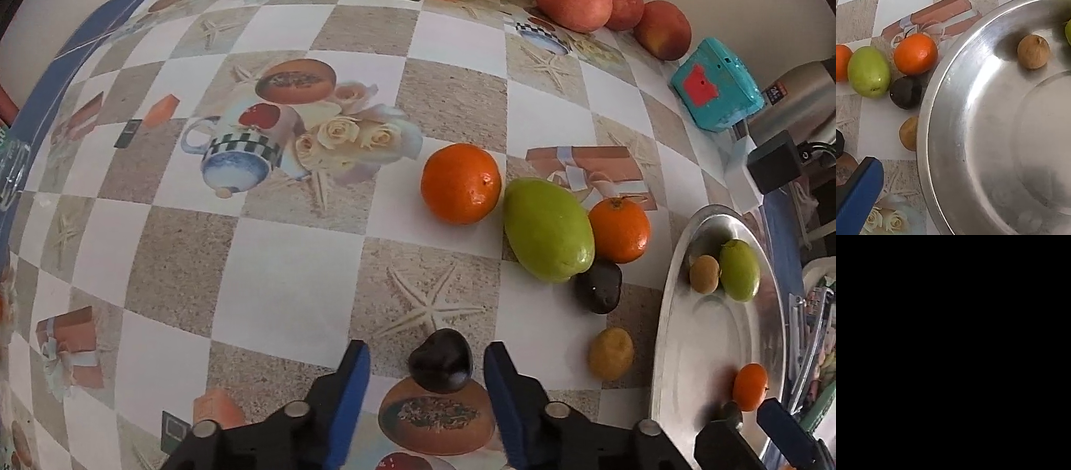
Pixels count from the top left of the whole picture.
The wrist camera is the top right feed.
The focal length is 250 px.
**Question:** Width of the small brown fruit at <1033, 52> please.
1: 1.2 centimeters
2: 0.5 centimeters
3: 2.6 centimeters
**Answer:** 3: 2.6 centimeters

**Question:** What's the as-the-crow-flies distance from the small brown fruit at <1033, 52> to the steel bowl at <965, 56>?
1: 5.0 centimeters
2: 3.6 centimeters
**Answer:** 1: 5.0 centimeters

